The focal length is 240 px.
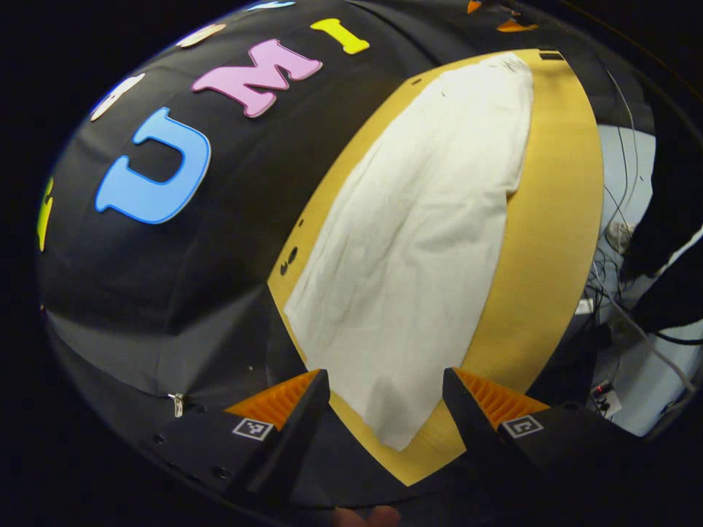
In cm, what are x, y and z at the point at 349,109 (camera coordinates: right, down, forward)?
(-3.1, -62.7, 67.4)

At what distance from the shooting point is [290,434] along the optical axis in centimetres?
6.9

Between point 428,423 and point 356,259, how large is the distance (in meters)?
0.28

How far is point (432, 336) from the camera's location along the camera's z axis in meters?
0.21

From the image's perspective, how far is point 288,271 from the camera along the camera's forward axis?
0.65 m

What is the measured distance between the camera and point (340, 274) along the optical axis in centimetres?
39.5

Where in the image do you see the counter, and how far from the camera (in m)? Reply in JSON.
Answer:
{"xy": [553, 219], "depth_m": 0.152}

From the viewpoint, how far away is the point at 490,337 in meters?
0.16

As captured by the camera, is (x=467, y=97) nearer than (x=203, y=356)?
Yes

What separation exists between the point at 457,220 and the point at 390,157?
27.0 centimetres

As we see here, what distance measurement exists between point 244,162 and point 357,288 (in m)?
0.55

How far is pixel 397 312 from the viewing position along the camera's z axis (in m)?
0.26

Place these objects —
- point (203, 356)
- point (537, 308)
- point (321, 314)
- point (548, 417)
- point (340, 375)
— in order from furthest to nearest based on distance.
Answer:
1. point (203, 356)
2. point (321, 314)
3. point (340, 375)
4. point (537, 308)
5. point (548, 417)

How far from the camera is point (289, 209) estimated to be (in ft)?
2.42

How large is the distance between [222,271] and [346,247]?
0.47m

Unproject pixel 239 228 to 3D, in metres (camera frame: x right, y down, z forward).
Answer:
(-0.343, -0.119, 0.651)

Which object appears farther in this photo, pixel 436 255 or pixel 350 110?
pixel 350 110

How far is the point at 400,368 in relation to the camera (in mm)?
218
